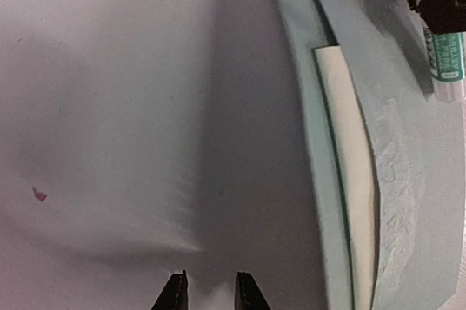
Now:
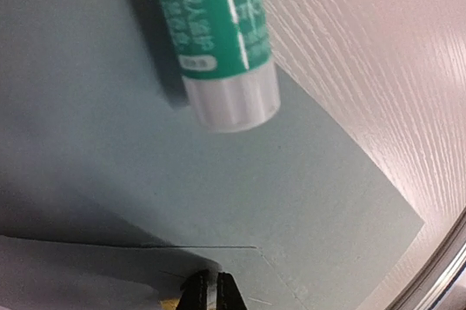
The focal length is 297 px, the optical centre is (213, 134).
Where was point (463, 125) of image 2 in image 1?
out of view
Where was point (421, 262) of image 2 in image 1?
out of view
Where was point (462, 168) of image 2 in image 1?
out of view
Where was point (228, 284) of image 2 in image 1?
on the gripper
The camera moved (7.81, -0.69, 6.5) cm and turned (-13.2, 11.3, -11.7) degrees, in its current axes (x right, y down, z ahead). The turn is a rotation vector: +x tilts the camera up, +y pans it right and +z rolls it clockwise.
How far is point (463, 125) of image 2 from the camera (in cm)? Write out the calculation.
Match in image 1: out of view, so can't triangulate
Depth ≈ 13.0 cm
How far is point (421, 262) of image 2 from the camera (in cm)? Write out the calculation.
Match in image 1: out of view, so can't triangulate
Depth ≈ 17.4 cm
